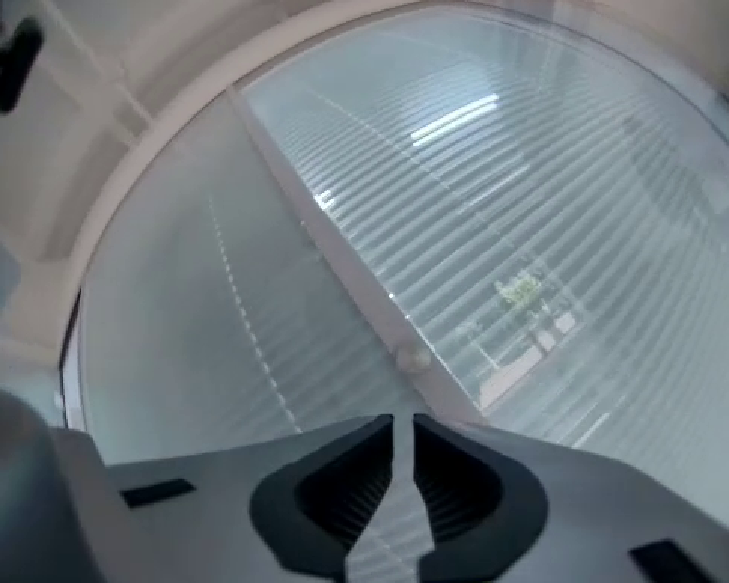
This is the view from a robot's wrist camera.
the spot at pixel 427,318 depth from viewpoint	228mm
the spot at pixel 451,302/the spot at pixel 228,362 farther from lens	The spot at pixel 228,362
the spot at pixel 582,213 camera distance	205mm
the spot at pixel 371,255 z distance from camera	272mm
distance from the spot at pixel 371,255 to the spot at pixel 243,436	300mm
